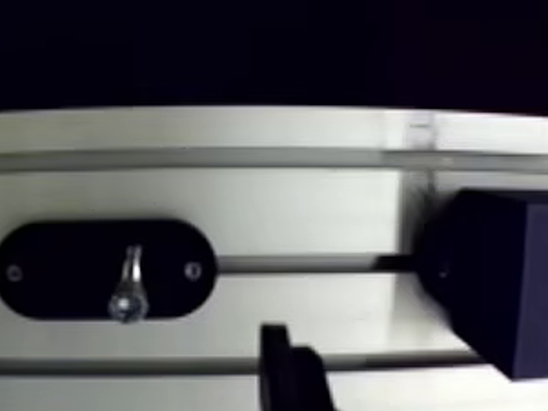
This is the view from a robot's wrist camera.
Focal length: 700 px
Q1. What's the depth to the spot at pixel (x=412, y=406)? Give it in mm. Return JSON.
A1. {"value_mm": 346}

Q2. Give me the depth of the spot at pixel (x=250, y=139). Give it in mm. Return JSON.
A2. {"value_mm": 320}

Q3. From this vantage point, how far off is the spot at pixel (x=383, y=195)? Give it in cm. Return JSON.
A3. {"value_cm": 33.2}

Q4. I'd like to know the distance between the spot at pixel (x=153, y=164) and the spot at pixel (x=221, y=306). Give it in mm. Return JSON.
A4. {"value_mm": 74}

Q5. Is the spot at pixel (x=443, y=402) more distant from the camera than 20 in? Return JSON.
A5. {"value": false}

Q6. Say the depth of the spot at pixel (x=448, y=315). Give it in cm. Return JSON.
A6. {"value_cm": 33.9}

